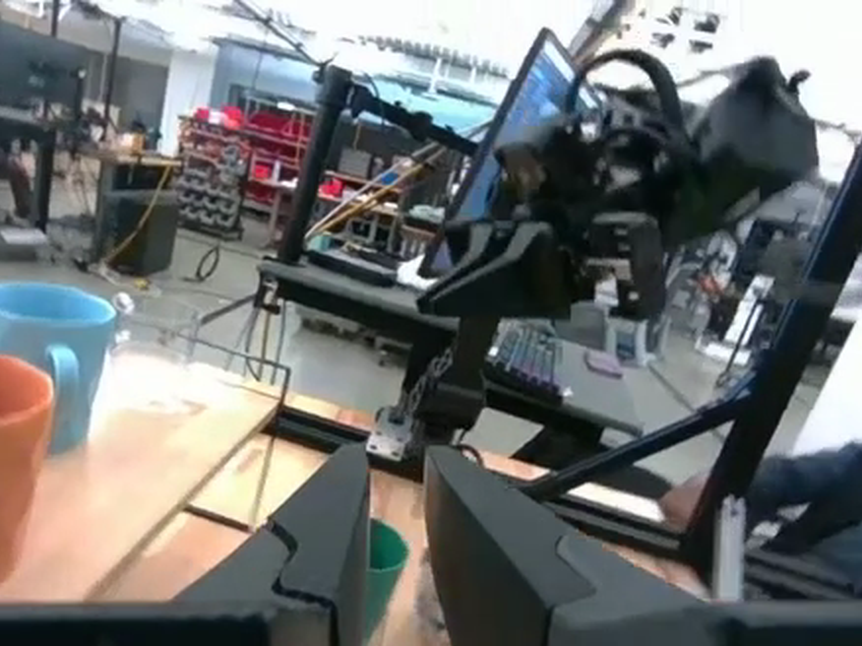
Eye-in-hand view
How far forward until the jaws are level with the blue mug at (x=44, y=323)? 272mm
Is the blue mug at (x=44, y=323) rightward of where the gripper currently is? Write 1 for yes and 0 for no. 0
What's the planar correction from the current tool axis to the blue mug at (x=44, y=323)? left by 191mm, down by 55mm
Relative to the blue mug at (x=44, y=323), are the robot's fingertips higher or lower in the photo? lower
